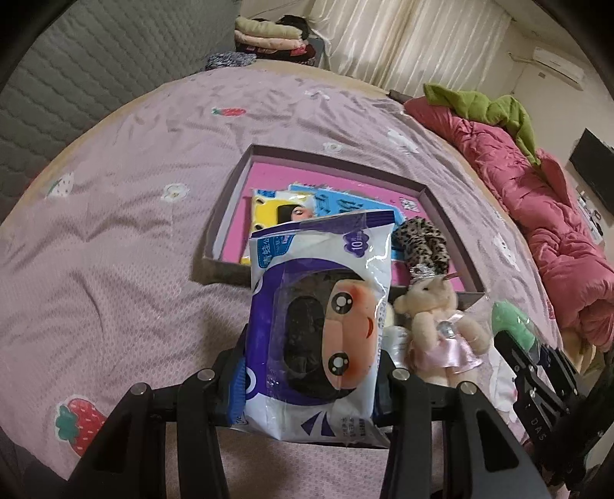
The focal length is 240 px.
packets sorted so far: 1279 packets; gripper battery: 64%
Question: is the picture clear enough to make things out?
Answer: yeah, it's fairly sharp and well lit.

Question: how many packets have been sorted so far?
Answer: 1279 packets

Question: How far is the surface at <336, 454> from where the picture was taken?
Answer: 13.1 centimetres

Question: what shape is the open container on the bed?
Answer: rectangular, with low sides

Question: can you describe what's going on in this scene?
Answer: a black gripper is holding up a shiny purple and white packet with a cartoon face over a bed. behind it there's a box with a pink inside holding a few things, and a soft toy sits next to it. folded fabrics and a bunched-up pink cover are around the edges of the bed.

